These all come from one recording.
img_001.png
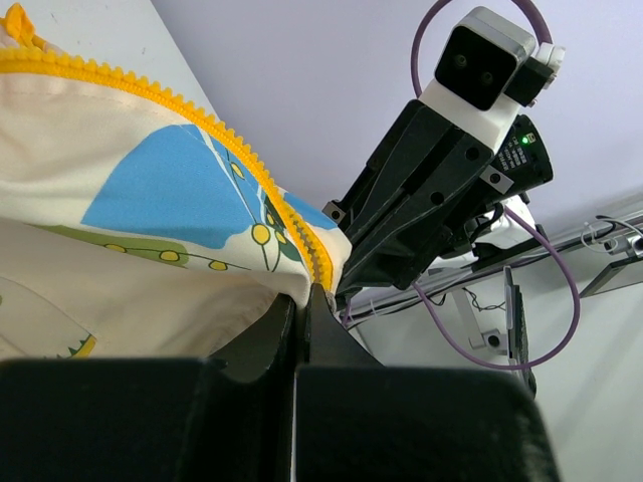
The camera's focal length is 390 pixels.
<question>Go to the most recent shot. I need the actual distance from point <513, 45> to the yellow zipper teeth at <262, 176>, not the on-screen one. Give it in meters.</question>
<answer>0.154 m</answer>
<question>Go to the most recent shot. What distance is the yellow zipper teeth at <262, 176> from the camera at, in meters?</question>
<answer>0.155 m</answer>
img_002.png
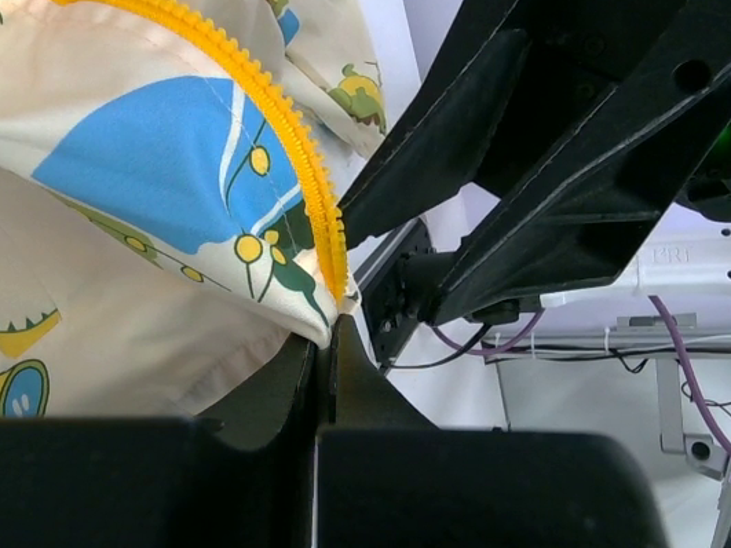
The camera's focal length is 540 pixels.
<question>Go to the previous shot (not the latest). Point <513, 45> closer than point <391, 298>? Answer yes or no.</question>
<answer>yes</answer>
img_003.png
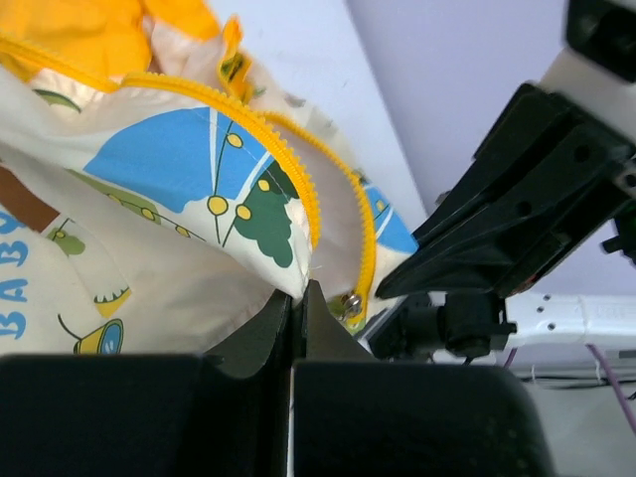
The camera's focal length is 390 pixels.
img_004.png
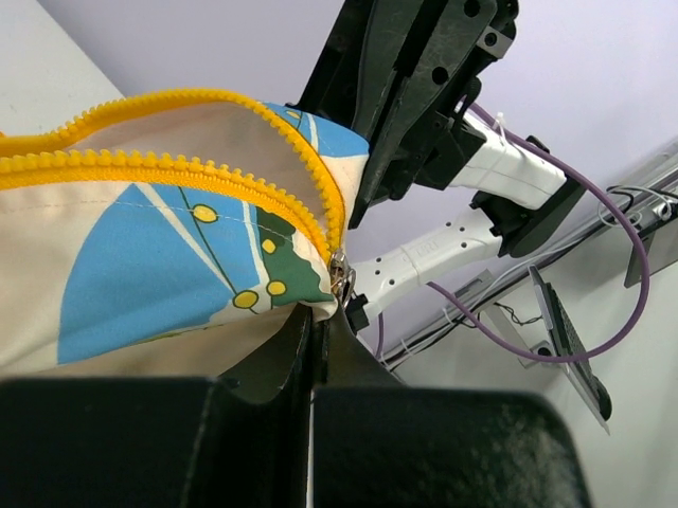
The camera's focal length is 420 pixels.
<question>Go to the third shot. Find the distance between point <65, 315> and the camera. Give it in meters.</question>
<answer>0.183 m</answer>
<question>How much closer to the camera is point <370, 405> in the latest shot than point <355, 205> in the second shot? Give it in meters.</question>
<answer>0.113 m</answer>
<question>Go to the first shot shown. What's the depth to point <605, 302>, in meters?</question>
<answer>0.944 m</answer>
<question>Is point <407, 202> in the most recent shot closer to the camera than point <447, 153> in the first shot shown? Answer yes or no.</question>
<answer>no</answer>
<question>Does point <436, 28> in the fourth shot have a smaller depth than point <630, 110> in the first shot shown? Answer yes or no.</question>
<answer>yes</answer>
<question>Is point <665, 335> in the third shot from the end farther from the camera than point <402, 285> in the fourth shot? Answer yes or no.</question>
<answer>yes</answer>
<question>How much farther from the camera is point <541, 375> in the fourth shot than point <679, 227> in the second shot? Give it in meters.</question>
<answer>0.588 m</answer>
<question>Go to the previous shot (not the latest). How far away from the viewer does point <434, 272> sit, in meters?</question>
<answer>0.207 m</answer>
